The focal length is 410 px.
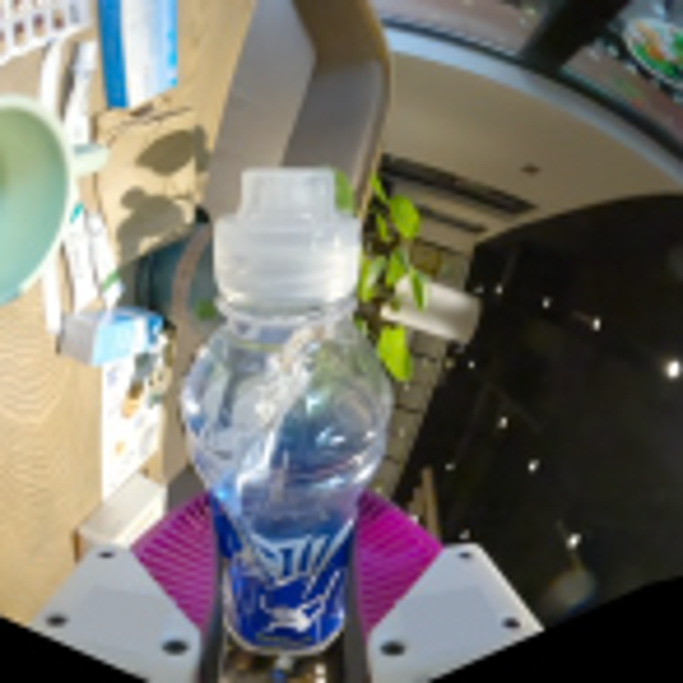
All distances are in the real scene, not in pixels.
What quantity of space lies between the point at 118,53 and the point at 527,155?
98.56 inches

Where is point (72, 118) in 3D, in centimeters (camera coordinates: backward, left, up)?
(-21.1, 18.9, 16.3)

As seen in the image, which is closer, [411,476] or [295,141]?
[295,141]

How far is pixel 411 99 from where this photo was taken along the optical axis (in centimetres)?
187.4

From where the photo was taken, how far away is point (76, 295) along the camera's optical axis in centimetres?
29.5

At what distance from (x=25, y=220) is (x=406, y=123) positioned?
101.66 inches

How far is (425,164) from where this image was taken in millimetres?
3372

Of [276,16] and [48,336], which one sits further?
[276,16]

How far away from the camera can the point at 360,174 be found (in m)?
1.338

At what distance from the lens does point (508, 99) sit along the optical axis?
145.4 cm

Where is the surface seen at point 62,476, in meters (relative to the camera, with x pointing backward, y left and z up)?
(-0.337, 0.289, -0.147)

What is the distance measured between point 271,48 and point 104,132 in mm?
831

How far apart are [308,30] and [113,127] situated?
1090 millimetres

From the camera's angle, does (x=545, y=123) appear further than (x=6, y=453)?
Yes

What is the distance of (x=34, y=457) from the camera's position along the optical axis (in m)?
0.287

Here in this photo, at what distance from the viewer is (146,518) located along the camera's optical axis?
476 mm

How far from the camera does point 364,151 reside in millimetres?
1300

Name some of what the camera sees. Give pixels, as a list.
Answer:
- clear plastic water bottle (285, 397)
